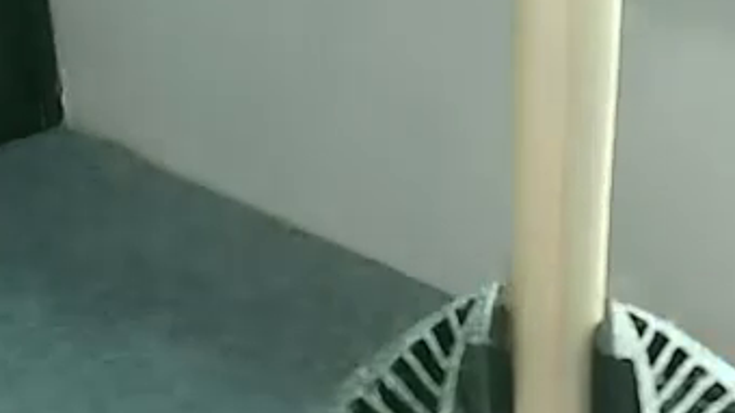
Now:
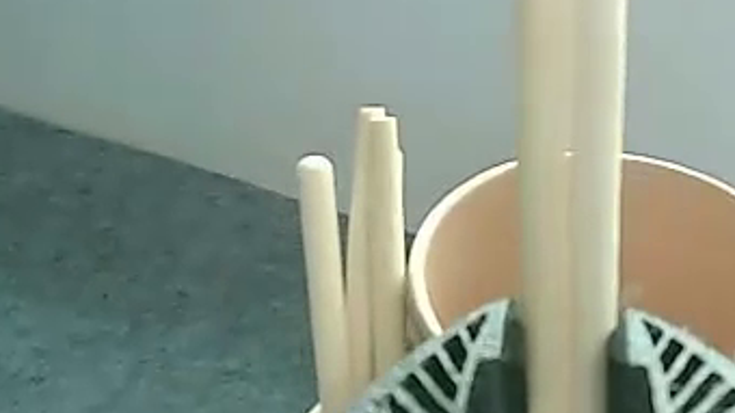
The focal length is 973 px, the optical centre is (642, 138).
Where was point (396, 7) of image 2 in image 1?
hidden
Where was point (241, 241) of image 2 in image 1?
out of view
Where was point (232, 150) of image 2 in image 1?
hidden
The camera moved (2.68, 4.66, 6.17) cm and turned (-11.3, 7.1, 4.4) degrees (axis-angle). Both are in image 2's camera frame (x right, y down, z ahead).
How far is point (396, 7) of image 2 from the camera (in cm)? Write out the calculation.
In image 1: hidden, so can't triangulate
Depth: about 55.8 cm
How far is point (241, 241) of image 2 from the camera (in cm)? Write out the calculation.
In image 1: out of view, so can't triangulate
Depth: about 51.9 cm
